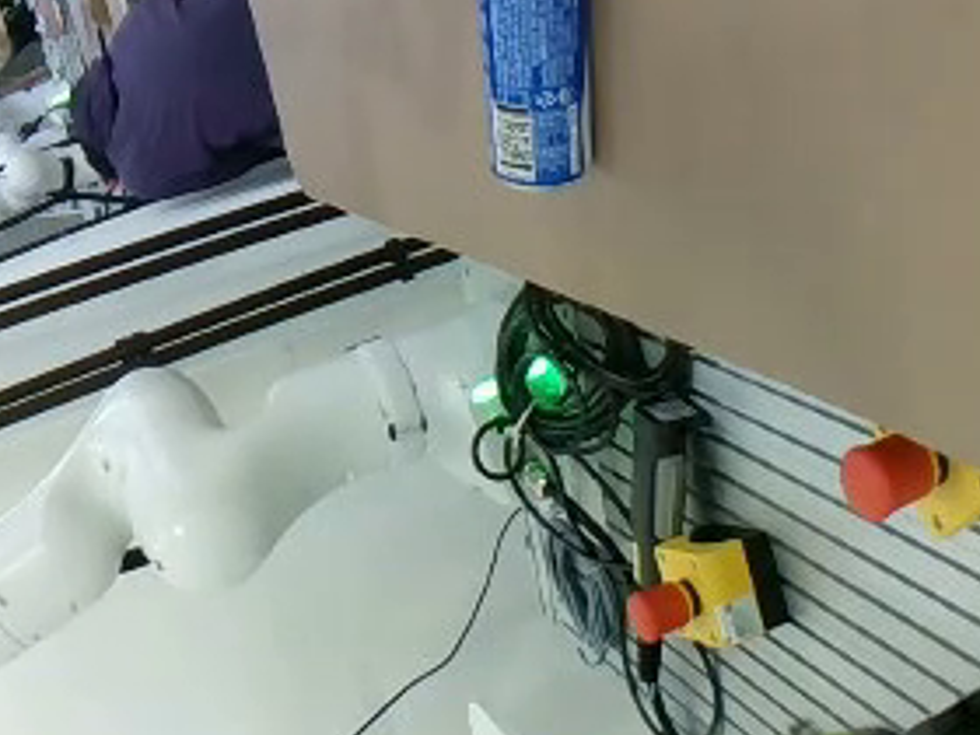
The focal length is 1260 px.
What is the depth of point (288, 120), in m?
1.15
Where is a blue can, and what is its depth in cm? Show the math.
Location: (533, 5)
Edge pixels: (485, 50), (590, 45)
Size in pixels = √((590 − 485)² + (50 − 45)²) = 105 px
Physical size ≈ 5.1 cm
Depth = focal length × physical size / size in pixels = 1260 × 5.1 / 105 = 61.2 cm
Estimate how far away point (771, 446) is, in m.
0.84
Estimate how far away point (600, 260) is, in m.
0.68
